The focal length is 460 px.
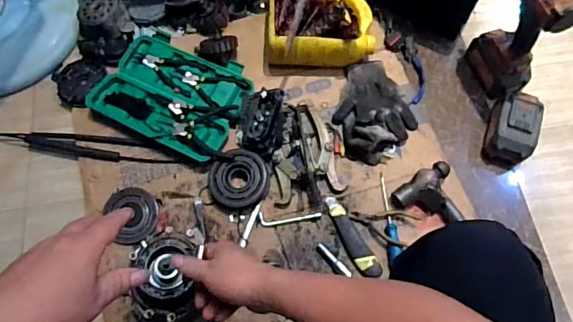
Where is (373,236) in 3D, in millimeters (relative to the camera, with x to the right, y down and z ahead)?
(159, 138, 852)

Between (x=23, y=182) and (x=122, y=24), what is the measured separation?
1.287ft

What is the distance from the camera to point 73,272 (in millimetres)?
342

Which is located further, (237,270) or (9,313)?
(237,270)

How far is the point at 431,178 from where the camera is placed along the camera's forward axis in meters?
0.854

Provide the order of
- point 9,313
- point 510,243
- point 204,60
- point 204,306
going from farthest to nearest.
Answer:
point 204,60 → point 204,306 → point 510,243 → point 9,313

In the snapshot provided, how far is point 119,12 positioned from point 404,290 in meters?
0.884

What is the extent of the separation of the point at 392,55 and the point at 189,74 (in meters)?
0.447

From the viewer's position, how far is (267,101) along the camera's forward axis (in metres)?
0.864

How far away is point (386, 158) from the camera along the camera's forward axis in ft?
2.971

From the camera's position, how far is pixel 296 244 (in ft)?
2.782

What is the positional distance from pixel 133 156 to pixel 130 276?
534mm

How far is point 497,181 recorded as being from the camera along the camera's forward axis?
905 mm

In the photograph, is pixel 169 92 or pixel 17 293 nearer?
pixel 17 293

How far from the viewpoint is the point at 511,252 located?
0.469 meters

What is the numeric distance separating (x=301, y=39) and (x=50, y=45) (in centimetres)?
57.0

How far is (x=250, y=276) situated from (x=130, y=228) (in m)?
0.425

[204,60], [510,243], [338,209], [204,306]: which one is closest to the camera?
[510,243]

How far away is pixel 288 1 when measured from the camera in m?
0.933

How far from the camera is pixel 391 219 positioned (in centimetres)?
86.1

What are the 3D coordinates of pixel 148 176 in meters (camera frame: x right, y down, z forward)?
(-0.269, 0.030, 0.887)

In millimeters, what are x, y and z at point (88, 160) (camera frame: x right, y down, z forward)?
(-395, -2, 904)

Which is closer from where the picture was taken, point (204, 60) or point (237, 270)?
point (237, 270)
